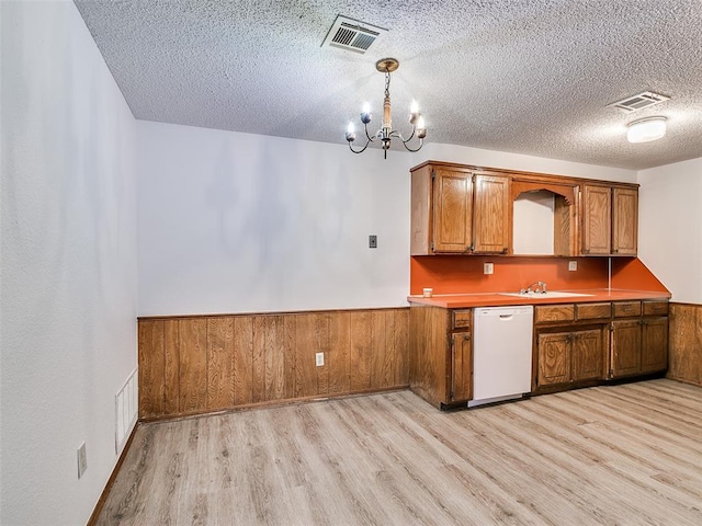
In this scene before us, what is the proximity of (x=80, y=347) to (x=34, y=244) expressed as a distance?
0.61 m

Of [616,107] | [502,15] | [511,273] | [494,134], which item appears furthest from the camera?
[511,273]

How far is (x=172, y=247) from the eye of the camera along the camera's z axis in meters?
3.02

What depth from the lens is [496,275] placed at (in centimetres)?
401

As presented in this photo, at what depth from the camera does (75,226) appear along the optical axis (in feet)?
5.35

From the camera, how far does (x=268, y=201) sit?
3.28 m

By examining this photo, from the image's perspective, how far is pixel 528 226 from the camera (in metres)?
4.20

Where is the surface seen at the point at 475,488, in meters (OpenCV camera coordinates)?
(0.71, 1.28, 2.08)

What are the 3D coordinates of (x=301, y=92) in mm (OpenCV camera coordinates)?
(-335, -1144, 2459)

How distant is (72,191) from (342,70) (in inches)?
60.3

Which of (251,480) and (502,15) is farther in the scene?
(251,480)

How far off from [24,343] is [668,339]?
5451mm

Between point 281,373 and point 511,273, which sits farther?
point 511,273

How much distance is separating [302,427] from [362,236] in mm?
1789

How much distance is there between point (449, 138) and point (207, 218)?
2283mm

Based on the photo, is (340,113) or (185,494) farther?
(340,113)

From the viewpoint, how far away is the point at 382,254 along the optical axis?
3688mm

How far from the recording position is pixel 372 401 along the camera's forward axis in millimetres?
3389

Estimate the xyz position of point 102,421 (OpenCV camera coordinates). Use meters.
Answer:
(-1.33, 0.85, 1.97)

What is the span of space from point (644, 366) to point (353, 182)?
12.0 ft

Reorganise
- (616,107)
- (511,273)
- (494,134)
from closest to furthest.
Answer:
(616,107) → (494,134) → (511,273)

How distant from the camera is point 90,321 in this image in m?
1.80

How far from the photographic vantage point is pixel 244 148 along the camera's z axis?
10.6 feet
